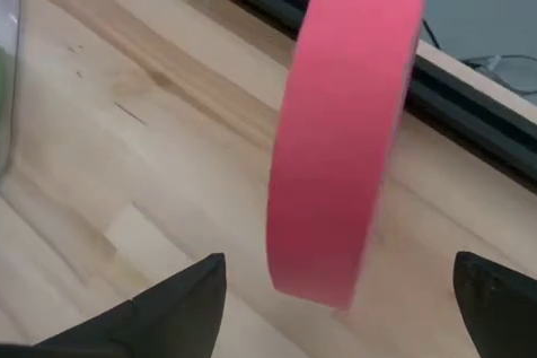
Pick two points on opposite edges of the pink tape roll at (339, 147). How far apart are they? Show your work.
Actual size ≈ 2.5 cm
Edge pixels: (278, 130), (388, 156)
Size in the image = √((388 − 278)² + (156 − 130)²) = 113 px
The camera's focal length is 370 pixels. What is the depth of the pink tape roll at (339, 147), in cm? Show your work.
Distance from the camera = focal length × actual size / size in the image = 370 × 2.5 / 113 = 8.2 cm
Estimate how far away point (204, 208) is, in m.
0.199
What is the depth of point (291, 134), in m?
0.081
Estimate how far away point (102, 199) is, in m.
0.208
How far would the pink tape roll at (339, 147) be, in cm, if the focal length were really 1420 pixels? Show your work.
Distance from the camera = focal length × actual size / size in the image = 1420 × 2.5 / 113 = 31.4 cm
